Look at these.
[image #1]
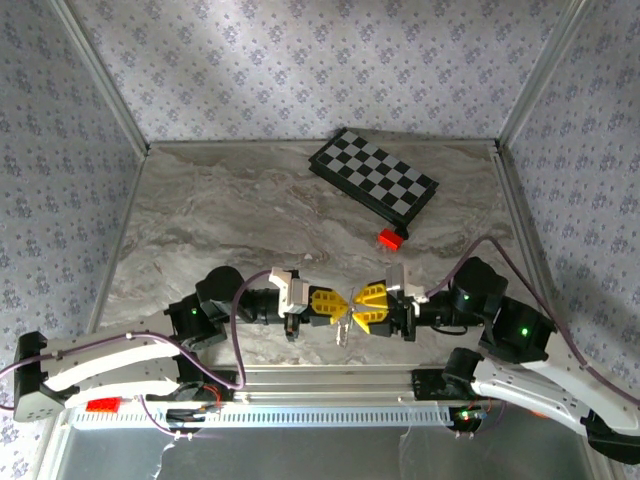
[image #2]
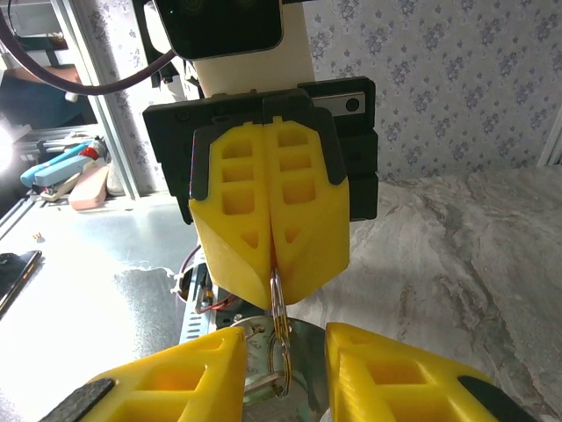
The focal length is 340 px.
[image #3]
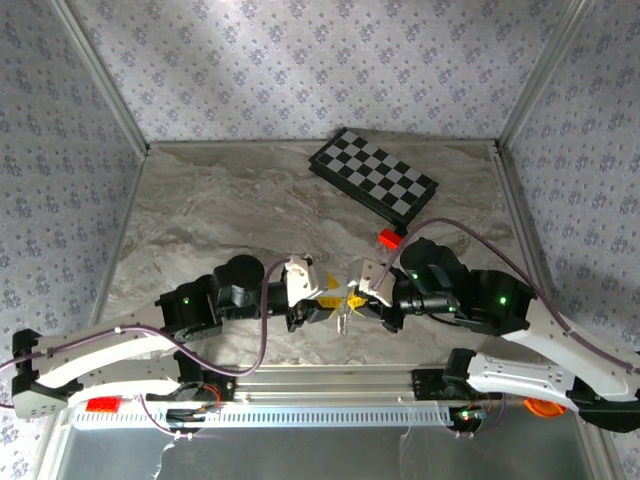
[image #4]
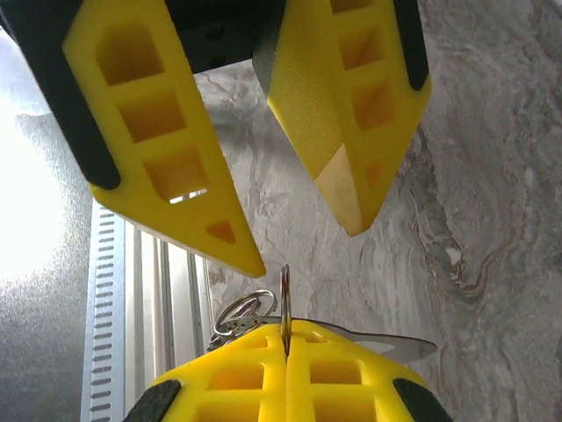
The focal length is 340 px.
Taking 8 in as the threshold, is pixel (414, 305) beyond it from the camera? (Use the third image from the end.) Yes.
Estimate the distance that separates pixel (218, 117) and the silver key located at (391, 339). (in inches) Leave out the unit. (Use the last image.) 14.4
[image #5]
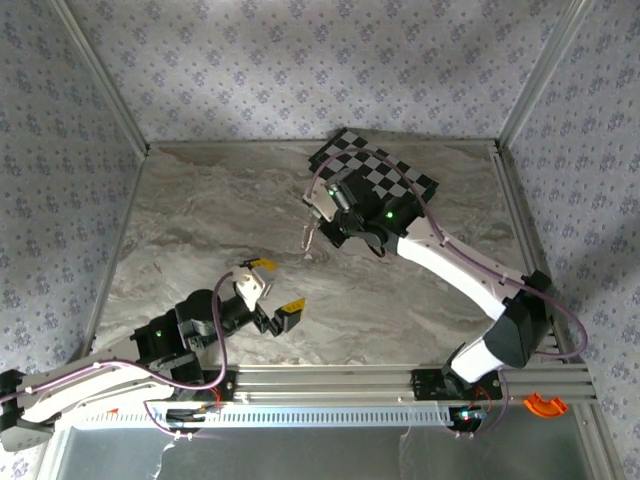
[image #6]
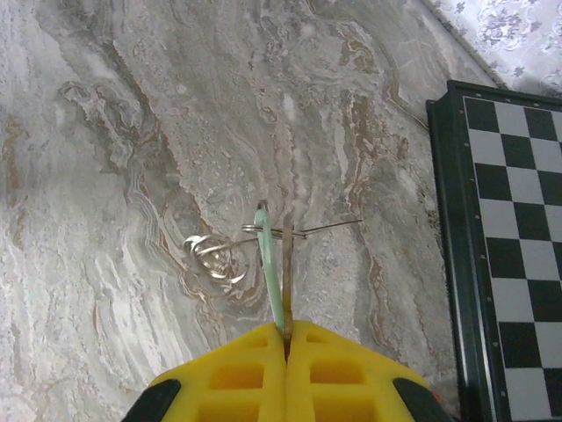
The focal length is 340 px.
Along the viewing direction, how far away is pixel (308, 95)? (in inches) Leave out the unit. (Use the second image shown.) 5.9
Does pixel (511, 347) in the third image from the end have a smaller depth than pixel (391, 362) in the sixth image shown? No.
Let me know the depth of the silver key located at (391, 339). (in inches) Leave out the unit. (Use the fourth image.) 14.1
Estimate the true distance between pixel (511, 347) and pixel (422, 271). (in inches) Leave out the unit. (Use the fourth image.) 4.6
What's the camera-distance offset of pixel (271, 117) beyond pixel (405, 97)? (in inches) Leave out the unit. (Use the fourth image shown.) 16.6
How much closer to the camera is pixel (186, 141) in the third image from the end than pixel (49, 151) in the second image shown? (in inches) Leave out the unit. 38.7
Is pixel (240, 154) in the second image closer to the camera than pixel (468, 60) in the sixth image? Yes.
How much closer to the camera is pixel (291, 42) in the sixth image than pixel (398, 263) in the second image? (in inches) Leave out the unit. 6.9
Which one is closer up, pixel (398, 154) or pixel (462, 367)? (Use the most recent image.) pixel (462, 367)
